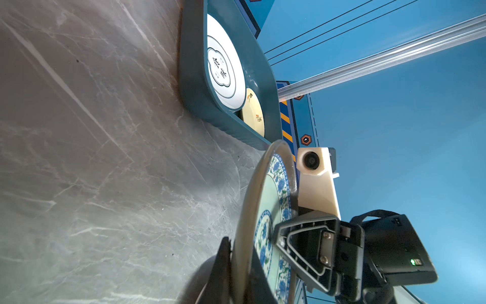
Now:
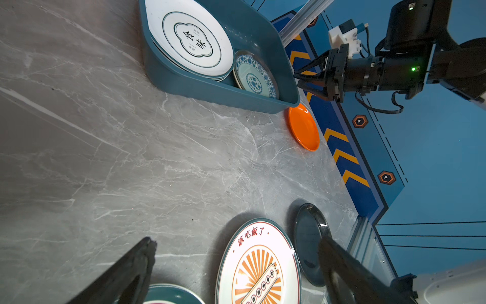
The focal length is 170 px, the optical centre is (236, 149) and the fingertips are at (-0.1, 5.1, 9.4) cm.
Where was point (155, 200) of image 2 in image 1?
[143, 224]
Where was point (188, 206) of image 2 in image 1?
[172, 238]
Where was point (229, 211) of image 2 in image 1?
[206, 251]
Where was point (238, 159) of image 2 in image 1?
[224, 196]
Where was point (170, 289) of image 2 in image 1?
out of view
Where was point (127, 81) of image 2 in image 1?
[153, 83]
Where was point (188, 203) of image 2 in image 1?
[173, 234]
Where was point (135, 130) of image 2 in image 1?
[146, 137]
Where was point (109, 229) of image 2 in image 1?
[83, 252]
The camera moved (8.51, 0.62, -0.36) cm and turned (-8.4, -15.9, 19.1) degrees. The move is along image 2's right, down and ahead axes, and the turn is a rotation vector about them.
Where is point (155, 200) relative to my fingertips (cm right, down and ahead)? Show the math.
Same point in image 1: (143, 224)
Lens distortion: small
Without the rotation = (143, 224) rotated by (8.4, 15.9, -19.1) degrees = (221, 207)
Disparity in x = 221 − 155 = 66 px
Pixels from centre = 221 − 236 = -15 px
Depth = (focal length × move right − pixels from centre × move ahead) / disparity = (170 × 8.51 − (-15) × (-0.36)) / 66 = (1446.7 − 5.4) / 66 = 1441.3 / 66 = 21.8 cm
Right of the camera ≈ -10.5 cm
Down from the camera ≈ 6.2 cm
From the fingertips = (right, down, depth) − fingertips = (-10.5, 6.2, 21.8) − (-0.1, 5.1, 9.4) = (-10.4, 1.1, 12.4) cm
Between the fingers? no
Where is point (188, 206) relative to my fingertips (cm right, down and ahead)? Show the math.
Same point in image 1: (172, 238)
Lens distortion: small
Without the rotation = (172, 238) rotated by (8.4, 15.9, -19.1) degrees = (248, 213)
Disparity in x = 248 − 188 = 60 px
Pixels from centre = 248 − 236 = 12 px
Depth = (focal length × move right − pixels from centre × move ahead) / disparity = (170 × 8.51 − 12 × (-0.36)) / 60 = (1446.7 − (-4.32)) / 60 = 1451.02 / 60 = 24.2 cm
Right of the camera ≈ -6.9 cm
Down from the camera ≈ 7.6 cm
From the fingertips = (right, down, depth) − fingertips = (-6.9, 7.6, 24.2) − (-0.1, 5.1, 9.4) = (-6.8, 2.5, 14.8) cm
Between the fingers? no
